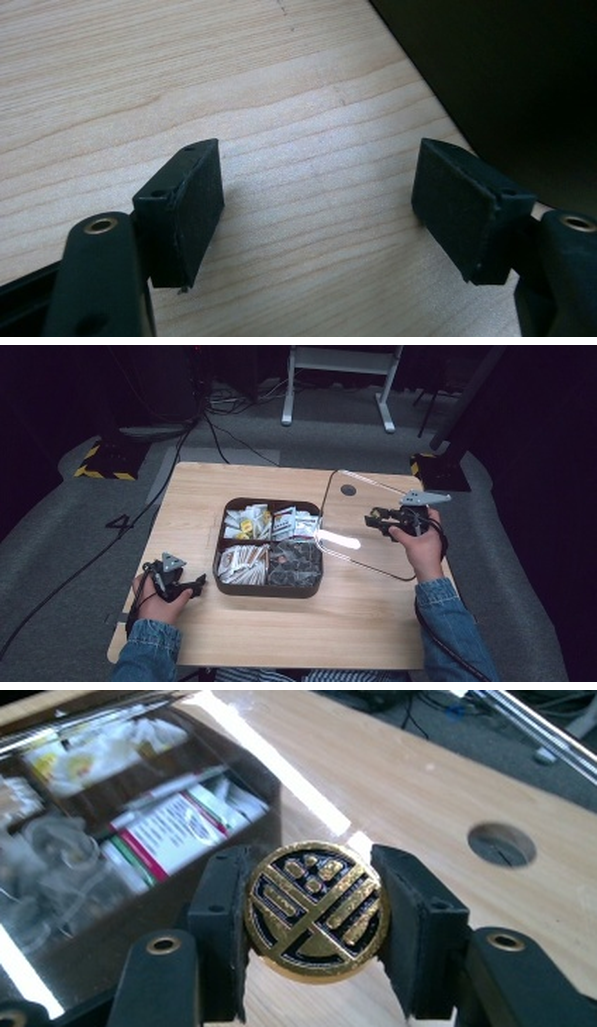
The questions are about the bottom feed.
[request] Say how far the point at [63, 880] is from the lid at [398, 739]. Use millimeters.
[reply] Estimated: 338mm.
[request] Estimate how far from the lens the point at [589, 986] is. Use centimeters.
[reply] The camera is 24.4cm from the point at [589, 986].
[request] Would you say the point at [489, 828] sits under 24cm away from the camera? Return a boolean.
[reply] False
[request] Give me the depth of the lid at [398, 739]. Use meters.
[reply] It's roughly 0.416m from the lens.
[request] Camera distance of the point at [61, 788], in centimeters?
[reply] Roughly 28.4cm.
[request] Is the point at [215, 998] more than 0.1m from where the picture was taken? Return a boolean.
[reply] False
